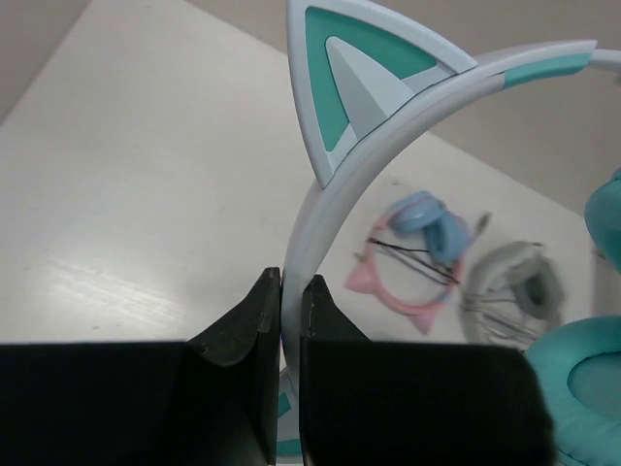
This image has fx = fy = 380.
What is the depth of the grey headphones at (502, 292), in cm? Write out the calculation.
Physical span ≈ 16.5 cm
Edges: (465, 287), (563, 300)
Apparent span = √((563 − 465)² + (300 − 287)²) = 99 px
Depth = focal length × physical span / apparent span = 380 × 16.5 / 99 = 63.3 cm
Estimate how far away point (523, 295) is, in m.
0.713
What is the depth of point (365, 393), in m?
0.032
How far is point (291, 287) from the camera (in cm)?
12.4
